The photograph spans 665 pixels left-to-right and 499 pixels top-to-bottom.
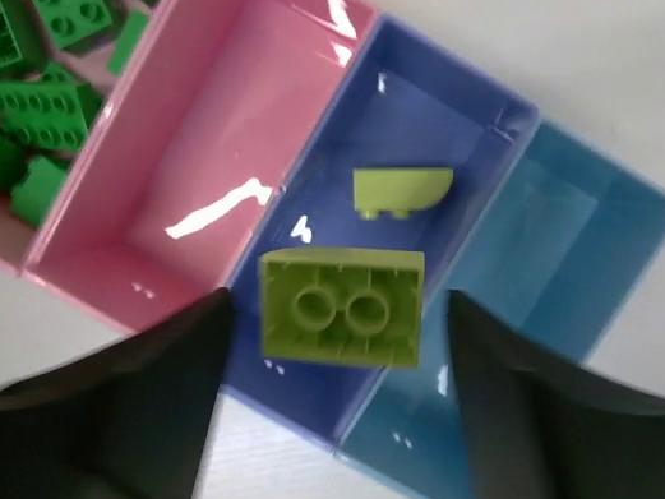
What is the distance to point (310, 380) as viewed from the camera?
25.8 cm

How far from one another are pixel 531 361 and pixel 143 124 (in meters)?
0.200

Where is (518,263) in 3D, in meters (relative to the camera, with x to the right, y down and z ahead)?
(0.103, 0.008, 0.271)

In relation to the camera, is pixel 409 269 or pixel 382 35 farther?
pixel 382 35

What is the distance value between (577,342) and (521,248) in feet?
0.221

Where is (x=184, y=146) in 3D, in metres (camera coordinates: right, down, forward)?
(-0.079, -0.055, 0.269)

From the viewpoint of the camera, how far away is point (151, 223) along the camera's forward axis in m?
0.276

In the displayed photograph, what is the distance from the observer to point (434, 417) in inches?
11.15

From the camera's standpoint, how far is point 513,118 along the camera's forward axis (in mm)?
212

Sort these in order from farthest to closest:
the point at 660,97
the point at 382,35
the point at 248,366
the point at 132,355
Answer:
the point at 660,97
the point at 248,366
the point at 382,35
the point at 132,355

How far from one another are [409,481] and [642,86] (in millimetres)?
236

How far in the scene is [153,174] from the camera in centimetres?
27.2

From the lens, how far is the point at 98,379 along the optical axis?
8.3 centimetres

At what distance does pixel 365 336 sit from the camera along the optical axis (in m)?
0.134

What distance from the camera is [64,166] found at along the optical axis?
0.815 ft

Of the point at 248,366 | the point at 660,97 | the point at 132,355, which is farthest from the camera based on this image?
the point at 660,97

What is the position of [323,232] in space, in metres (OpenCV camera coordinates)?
(-0.005, -0.009, 0.273)

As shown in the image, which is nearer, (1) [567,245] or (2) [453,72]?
(2) [453,72]

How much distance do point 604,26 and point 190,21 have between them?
8.32 inches

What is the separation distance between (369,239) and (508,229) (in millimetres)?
76

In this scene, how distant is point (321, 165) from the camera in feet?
0.874

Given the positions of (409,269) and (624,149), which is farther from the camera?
(624,149)

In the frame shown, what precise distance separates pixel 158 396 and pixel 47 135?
19.8 cm
